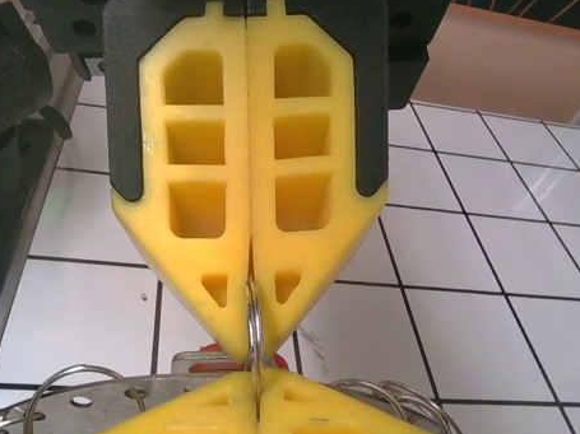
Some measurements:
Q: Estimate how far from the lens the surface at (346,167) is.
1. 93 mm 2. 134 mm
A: 1.
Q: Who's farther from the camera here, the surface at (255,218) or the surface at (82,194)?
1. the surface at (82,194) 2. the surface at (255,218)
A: 1.
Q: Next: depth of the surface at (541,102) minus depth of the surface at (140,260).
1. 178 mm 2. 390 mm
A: 2.
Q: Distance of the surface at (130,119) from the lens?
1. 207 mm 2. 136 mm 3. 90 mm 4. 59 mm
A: 3.
